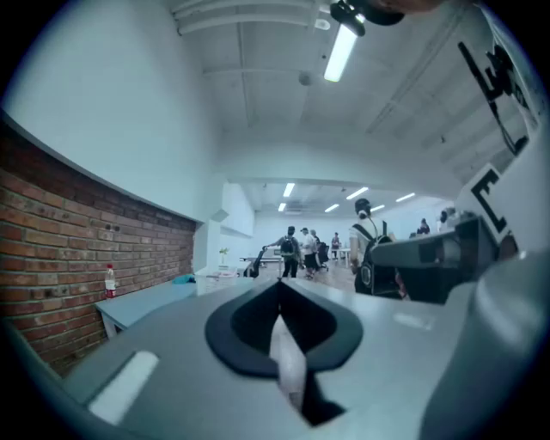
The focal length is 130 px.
**Question:** Depth to the surface at [388, 150], please. Answer in meters. Round it. Leave out the unit.
**Answer:** 2.3

**Question:** If I'm looking through this camera, how far away is the surface at [389, 165] (meters)? Round it. Leave out the unit.
**Answer:** 2.2

**Question:** From the camera, how far is the surface at [363, 180] (meters)? Round it. Leave out the unit.
**Answer:** 2.0

**Question:** What's the range from the camera to the surface at [170, 291] (meters)? Round it. Leave out the unit.
**Answer:** 0.8

**Question:** I need to know if the surface at [221, 256] is closer than 0.9 meters to the camera.
**Answer:** No.

